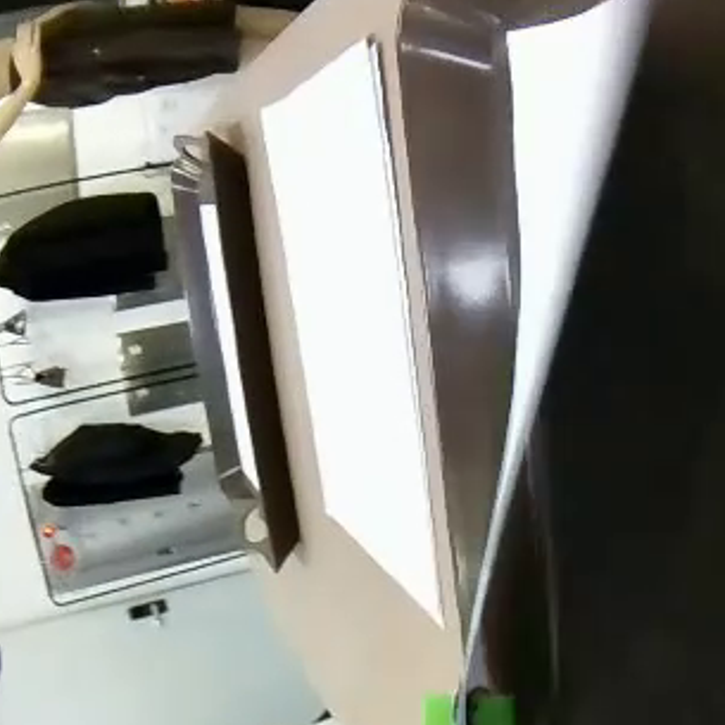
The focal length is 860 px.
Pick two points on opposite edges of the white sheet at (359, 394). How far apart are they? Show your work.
Actual span ≈ 29.4 cm
Endpoints: (317, 75), (383, 568)
Apparent span = √((383 − 317)² + (568 − 75)²) = 497 px
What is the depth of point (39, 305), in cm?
376.9
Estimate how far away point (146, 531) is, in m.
4.415
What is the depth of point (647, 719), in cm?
26.4
